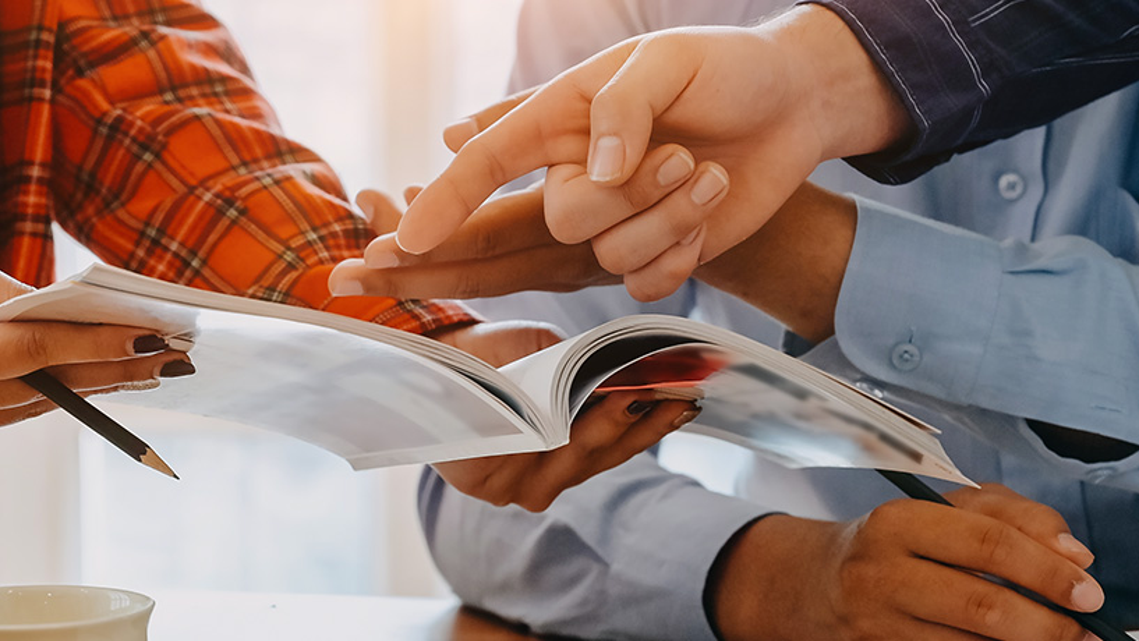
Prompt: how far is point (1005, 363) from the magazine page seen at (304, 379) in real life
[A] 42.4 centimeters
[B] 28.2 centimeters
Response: A

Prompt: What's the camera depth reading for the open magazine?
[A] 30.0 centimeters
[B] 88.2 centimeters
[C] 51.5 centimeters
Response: C

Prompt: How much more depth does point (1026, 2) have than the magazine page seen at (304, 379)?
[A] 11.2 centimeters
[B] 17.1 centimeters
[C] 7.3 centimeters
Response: B

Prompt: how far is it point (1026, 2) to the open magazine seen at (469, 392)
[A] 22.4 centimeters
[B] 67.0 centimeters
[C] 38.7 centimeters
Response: C

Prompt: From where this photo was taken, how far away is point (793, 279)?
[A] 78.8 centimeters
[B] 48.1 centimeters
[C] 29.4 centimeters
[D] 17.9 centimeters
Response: A

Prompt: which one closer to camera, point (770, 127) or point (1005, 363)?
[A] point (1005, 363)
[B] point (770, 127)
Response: B

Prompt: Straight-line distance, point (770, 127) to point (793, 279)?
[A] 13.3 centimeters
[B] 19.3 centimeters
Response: A

